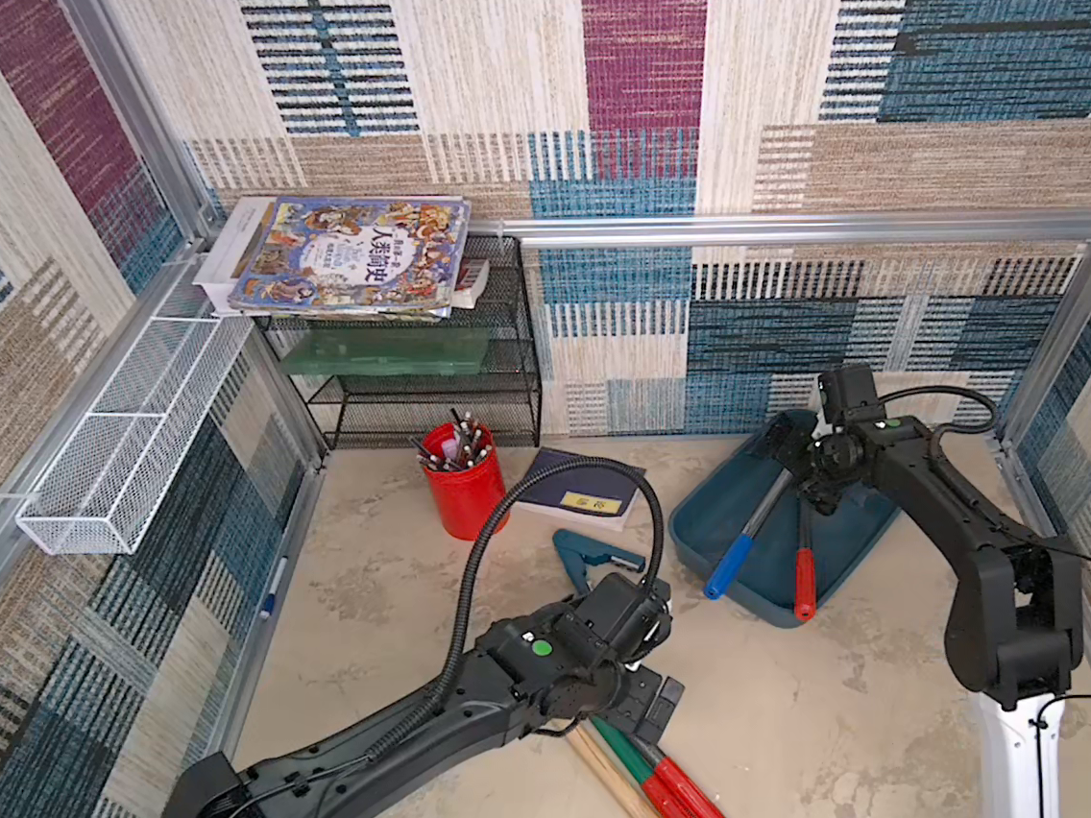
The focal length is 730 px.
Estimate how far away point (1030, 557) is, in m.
0.617
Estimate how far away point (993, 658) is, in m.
0.599
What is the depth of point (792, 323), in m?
1.114
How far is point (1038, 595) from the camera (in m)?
0.641
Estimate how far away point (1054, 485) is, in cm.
116.6
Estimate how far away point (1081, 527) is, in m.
1.095
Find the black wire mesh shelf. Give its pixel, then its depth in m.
(506, 390), 1.182 m
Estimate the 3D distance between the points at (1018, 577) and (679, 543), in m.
0.468
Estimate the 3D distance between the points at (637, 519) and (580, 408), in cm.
22.4
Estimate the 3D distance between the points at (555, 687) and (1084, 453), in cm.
92.8
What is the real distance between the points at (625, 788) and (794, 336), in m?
0.706
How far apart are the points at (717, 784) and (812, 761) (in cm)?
12.1
